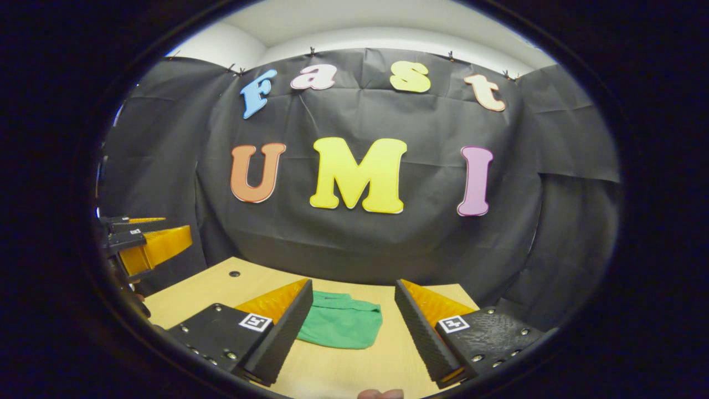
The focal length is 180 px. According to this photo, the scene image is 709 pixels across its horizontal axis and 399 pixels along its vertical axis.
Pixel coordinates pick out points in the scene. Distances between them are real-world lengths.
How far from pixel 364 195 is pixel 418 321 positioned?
0.588 metres

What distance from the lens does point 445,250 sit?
0.628 m

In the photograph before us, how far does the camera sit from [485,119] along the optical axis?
578mm

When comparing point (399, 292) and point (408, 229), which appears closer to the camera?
point (399, 292)

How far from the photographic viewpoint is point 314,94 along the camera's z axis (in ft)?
2.142

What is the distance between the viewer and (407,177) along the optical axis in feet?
2.064

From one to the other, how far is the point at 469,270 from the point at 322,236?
67.1 centimetres

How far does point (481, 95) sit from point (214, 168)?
58.24 inches

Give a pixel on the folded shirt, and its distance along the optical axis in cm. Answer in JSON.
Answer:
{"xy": [340, 328], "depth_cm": 39.5}

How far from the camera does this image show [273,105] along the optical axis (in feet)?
2.216

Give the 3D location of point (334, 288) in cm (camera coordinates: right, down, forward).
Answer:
(-8.2, 38.3, 63.7)

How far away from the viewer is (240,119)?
2.264 feet

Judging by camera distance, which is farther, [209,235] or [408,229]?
[209,235]

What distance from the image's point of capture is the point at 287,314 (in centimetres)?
8.1

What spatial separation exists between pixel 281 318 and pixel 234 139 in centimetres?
96.3

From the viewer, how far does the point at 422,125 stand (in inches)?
24.55

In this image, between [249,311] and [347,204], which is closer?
[249,311]

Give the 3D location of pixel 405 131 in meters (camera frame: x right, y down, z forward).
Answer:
(0.201, -0.331, 0.631)
